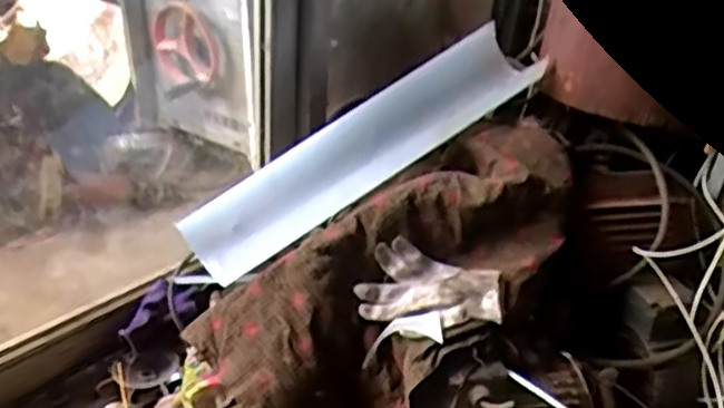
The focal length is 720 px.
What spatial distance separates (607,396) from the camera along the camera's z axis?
3.359 feet

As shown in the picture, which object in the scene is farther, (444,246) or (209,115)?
(209,115)

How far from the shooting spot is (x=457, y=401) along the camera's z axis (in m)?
0.93

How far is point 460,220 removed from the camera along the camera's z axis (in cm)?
99.8

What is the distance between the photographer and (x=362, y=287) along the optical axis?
98.5cm

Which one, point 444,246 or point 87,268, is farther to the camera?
point 87,268

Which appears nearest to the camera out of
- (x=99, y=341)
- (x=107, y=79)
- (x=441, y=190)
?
(x=441, y=190)

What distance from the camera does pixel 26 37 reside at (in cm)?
158.5

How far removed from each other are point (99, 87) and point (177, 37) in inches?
16.05

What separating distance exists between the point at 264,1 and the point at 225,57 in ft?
1.05

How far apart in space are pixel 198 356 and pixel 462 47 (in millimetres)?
654

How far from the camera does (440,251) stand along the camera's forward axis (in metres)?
1.01

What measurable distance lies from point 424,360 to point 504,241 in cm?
22.1

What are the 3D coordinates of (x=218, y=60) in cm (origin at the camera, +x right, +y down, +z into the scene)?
(-27.4, -27.4, 138.1)

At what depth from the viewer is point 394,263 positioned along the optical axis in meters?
0.99

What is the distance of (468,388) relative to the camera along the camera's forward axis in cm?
92.5

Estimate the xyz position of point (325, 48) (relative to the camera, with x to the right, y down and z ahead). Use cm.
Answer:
(-6.0, -25.7, 119.5)

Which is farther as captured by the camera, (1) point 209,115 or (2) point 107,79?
(2) point 107,79

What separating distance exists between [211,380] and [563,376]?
1.539 feet

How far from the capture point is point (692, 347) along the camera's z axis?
106.2 cm

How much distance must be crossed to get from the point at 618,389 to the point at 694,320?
0.16 m

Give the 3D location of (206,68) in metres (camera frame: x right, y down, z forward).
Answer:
(-0.297, -0.259, 1.380)

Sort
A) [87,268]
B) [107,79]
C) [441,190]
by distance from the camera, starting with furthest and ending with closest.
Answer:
[107,79]
[87,268]
[441,190]
